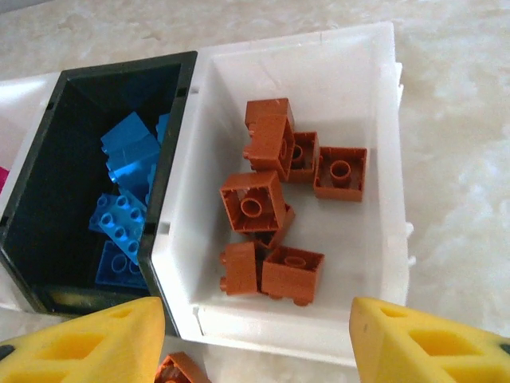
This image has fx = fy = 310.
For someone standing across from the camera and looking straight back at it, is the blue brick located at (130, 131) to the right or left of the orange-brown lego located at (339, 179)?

right

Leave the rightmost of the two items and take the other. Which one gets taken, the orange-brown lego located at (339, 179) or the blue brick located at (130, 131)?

the blue brick

